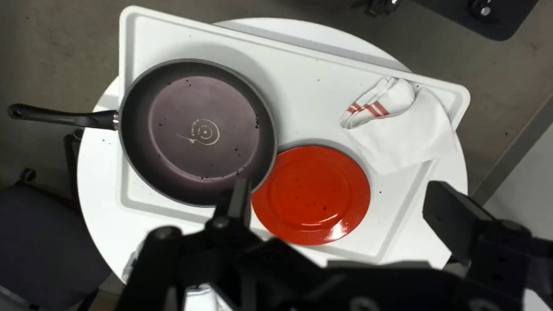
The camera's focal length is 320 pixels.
In terms of depth, which comes first from the camera: the tray @ <298, 81> or the red plate @ <311, 194>?
(1) the red plate
(2) the tray

(2)

In terms of depth, which comes first from the camera: the spot at <105, 72> or the spot at <385, 165>?
(1) the spot at <105, 72>
(2) the spot at <385, 165>

(2)

In terms of depth, which comes first from the camera: the spot at <120, 121> or the spot at <182, 275>?
(1) the spot at <120, 121>
(2) the spot at <182, 275>

(2)

In terms of depth, which comes first from the camera: the spot at <519, 241> or the spot at <87, 134>?
(1) the spot at <87, 134>
(2) the spot at <519, 241>

(2)

how far the tray @ <298, 81> from the spot at <385, 165>
(1) 249 mm
(2) 120 mm

(1)

